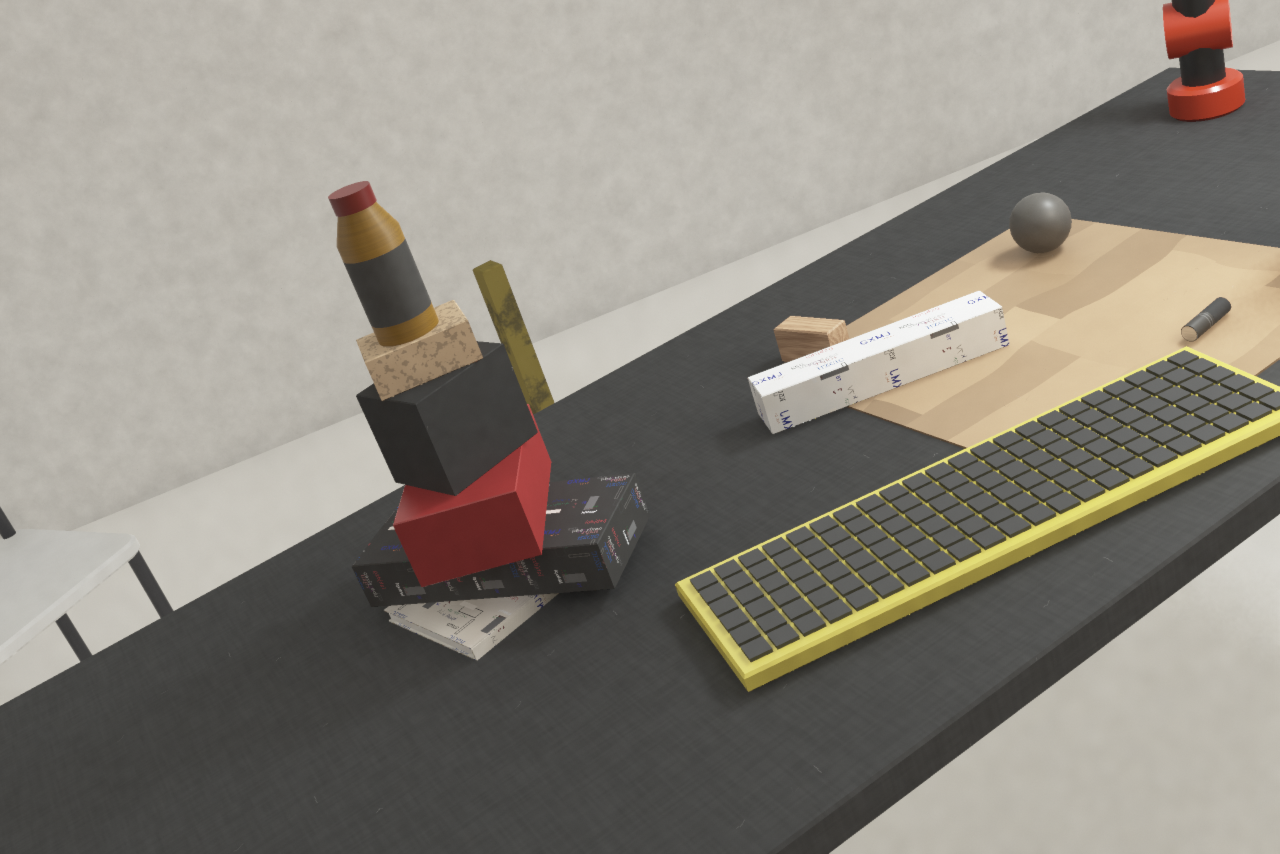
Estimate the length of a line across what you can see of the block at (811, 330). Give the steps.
Physical span ≈ 6.4 cm
Edge pixels: (777, 343), (841, 320)
Span in pixels = sqrt((841 - 777)^2 + (343 - 320)^2) = 68 px
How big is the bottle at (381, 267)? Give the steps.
Physical span ≈ 11.4 cm
Edge pixels: (347, 186), (412, 340)
Span in pixels = sqrt((412 - 347)^2 + (340 - 186)^2) = 167 px
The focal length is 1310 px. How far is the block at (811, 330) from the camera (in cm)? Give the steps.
Depth = focal length * physical span / span in pixels = 1310 * 6.4 / 68 = 123.3 cm
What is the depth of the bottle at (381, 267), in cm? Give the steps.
Depth = focal length * physical span / span in pixels = 1310 * 11.4 / 167 = 89.4 cm
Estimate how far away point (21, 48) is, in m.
3.354
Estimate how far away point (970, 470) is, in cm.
93.3
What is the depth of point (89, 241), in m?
3.568
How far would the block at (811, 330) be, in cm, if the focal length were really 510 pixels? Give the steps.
Depth = focal length * physical span / span in pixels = 510 * 6.4 / 68 = 48.0 cm
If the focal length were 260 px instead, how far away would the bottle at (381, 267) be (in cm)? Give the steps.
Depth = focal length * physical span / span in pixels = 260 * 11.4 / 167 = 17.7 cm
